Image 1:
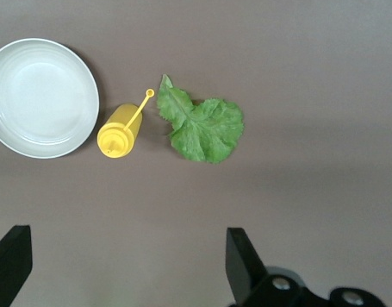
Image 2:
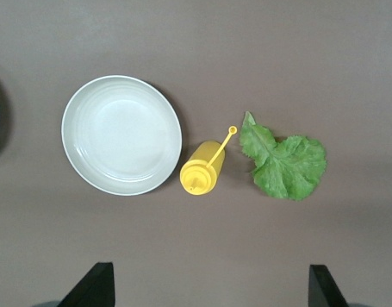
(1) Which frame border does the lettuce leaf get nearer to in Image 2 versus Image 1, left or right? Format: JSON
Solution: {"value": "right"}
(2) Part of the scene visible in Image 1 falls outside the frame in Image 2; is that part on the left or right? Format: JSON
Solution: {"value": "right"}
